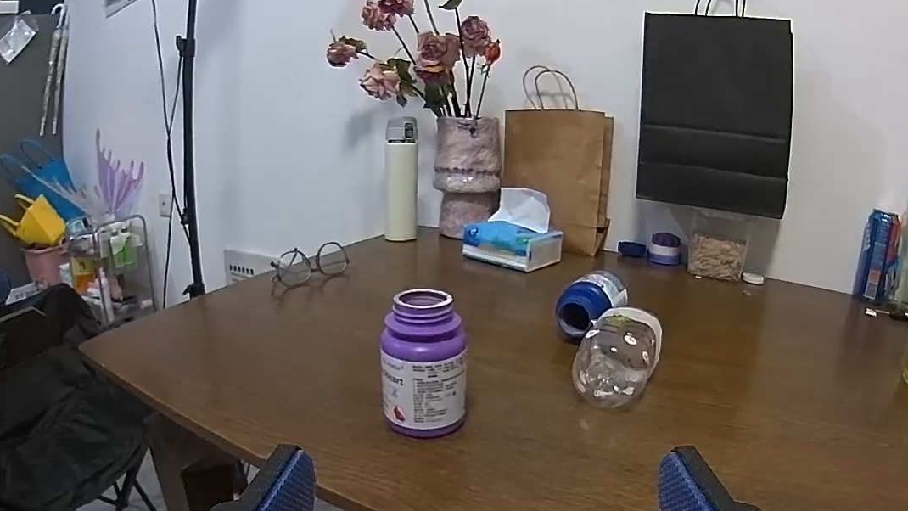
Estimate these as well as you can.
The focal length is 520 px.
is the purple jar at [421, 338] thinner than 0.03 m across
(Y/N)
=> N
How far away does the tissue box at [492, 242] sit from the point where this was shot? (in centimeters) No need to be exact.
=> 82
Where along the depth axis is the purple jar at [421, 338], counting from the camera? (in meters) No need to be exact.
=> 0.35
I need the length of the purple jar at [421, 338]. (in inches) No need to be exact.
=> 4
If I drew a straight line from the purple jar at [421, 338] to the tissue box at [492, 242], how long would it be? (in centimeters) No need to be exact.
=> 49
